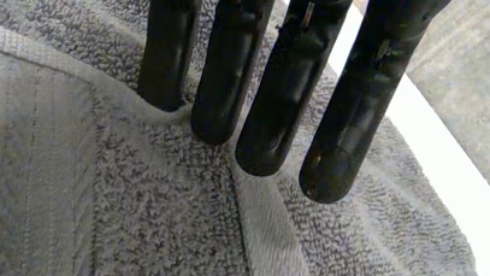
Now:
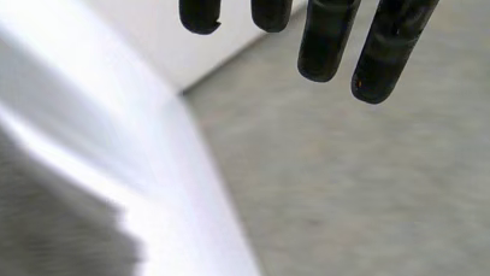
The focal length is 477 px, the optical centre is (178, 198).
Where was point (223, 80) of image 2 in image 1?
out of view
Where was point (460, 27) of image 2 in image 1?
out of view
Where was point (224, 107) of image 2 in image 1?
out of view
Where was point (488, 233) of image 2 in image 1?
out of view
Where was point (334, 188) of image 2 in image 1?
out of view
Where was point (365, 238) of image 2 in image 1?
out of view
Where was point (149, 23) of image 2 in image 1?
out of view
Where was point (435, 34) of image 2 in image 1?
out of view
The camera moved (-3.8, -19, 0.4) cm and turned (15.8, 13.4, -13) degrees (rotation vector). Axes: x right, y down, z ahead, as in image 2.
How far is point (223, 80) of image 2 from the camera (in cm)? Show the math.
Same point in image 1: out of view, so can't triangulate
Estimated depth ≈ 86.9 cm
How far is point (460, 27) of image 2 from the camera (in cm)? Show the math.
Same point in image 1: out of view, so can't triangulate
Estimated depth ≈ 66.1 cm
